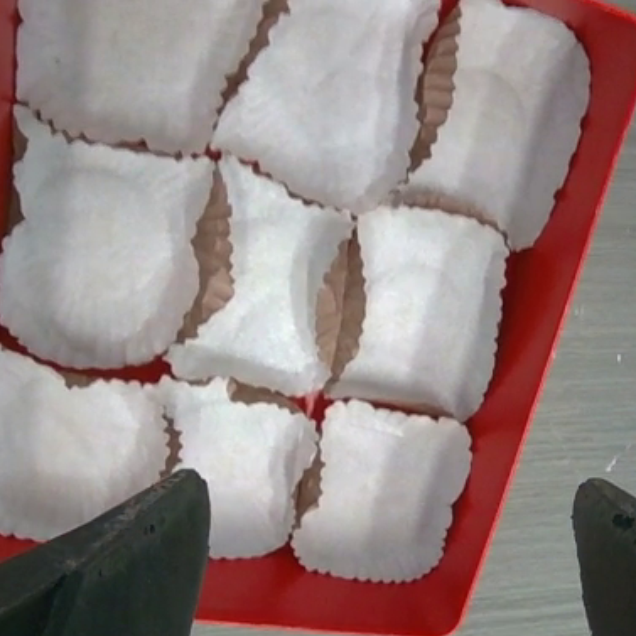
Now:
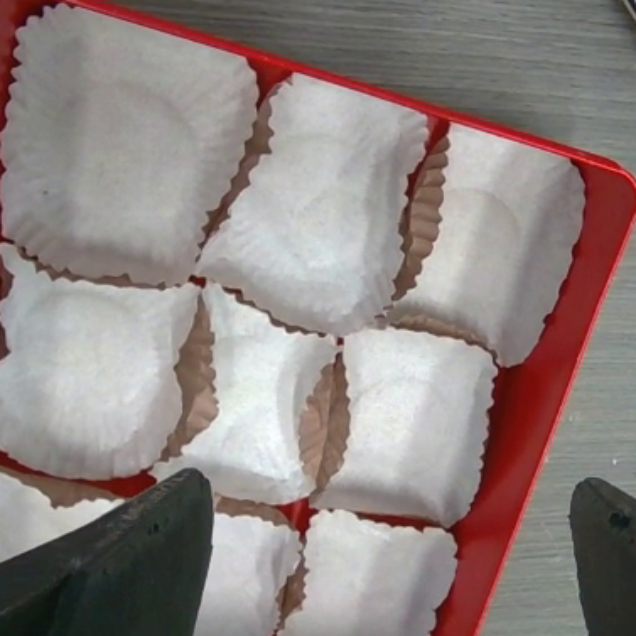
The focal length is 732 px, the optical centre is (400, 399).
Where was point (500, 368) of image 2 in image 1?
[510, 250]
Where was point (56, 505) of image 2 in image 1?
[70, 385]
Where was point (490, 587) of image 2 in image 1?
[511, 463]
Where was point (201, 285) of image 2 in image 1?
[217, 159]
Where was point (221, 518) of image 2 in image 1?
[237, 408]
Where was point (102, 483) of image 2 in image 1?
[114, 371]
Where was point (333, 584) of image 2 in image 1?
[346, 487]
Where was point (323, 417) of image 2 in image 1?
[337, 301]
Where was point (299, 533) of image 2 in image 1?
[315, 423]
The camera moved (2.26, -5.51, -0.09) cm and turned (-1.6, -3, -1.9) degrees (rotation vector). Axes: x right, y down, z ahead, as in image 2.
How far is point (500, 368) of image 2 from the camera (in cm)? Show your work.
Match in image 1: (510, 250)
Lens distortion: small
Corrected for the turn = (510, 250) rotated by (1.6, 3, 1.9) degrees = (556, 231)
Disparity in y = 231 - 368 = -137 px
Pixels from centre = 231 - 399 = -168 px
Depth = (focal length * move down - pixels from centre * move ahead) / disparity = (732 * (-5.51) - (-168) * (-0.09)) / (-137) = (-4033.32 - 15.12) / (-137) = -4048.44 / (-137) = 29.6 cm
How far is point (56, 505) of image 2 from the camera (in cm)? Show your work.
Match in image 1: (70, 385)
Lens distortion: small
Corrected for the turn = (70, 385) rotated by (1.6, 3, 1.9) degrees = (116, 355)
Disparity in y = 355 - 505 = -150 px
Pixels from centre = 355 - 399 = -44 px
Depth = (focal length * move down - pixels from centre * move ahead) / disparity = (732 * (-5.51) - (-44) * (-0.09)) / (-150) = (-4033.32 - 3.96) / (-150) = -4037.28 / (-150) = 26.9 cm
